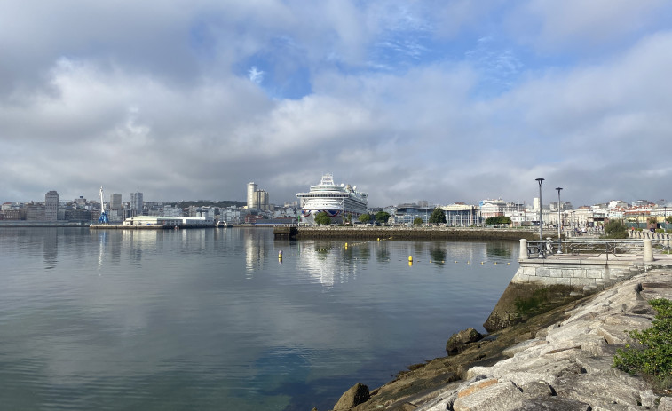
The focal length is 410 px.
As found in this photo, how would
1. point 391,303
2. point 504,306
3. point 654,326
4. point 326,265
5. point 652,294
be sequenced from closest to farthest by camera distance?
point 654,326 → point 652,294 → point 504,306 → point 391,303 → point 326,265

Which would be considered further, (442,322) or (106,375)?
(442,322)

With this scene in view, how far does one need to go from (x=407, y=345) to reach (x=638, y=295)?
25.0 feet

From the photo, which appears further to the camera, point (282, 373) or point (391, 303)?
point (391, 303)

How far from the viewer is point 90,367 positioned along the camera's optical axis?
44.5ft

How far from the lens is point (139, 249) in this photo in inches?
2677

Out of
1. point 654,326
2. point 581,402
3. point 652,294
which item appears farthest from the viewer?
point 652,294

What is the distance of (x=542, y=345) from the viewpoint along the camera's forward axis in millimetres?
8805

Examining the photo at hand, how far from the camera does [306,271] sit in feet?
129

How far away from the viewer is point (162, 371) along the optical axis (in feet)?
43.3

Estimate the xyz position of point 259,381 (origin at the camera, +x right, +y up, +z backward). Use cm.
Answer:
(-230, -530, -1248)

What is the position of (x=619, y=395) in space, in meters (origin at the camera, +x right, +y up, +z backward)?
(3.73, -2.50, -5.46)

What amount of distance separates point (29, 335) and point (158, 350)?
6539mm

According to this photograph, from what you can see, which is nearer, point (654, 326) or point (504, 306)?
point (654, 326)

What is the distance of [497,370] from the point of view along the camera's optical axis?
25.6 feet

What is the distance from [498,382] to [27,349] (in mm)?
16905

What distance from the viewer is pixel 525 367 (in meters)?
7.44

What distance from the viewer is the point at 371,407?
8.89 metres

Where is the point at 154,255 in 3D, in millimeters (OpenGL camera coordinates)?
(-25191, -6915, -57625)

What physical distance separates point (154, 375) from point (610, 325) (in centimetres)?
1249

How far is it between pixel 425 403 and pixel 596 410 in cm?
273

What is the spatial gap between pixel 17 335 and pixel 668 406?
21484mm

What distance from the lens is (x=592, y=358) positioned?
7.01 m
